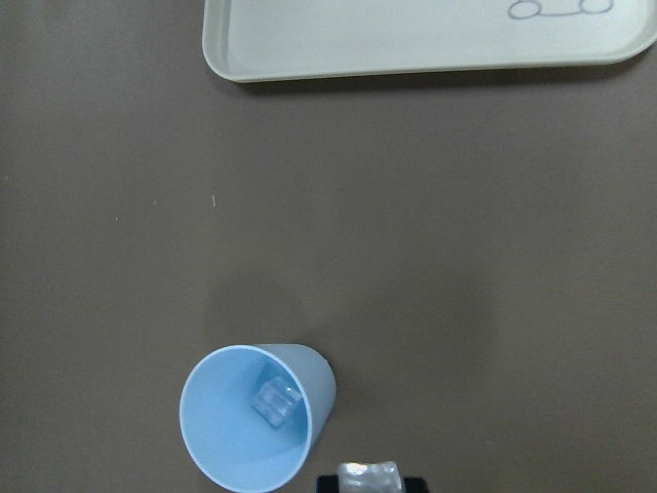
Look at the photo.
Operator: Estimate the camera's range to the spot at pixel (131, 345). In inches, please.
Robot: Estimated at 14.5 in.
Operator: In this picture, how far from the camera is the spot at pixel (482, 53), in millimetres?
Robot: Roughly 305 mm.
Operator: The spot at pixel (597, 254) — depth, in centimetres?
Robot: 28.0 cm, roughly.
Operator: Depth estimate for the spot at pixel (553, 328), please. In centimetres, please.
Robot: The spot at pixel (553, 328) sits about 28.4 cm away.
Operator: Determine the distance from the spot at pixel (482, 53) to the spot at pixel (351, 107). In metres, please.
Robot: My estimate is 0.091 m.
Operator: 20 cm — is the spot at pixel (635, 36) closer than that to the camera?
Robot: no
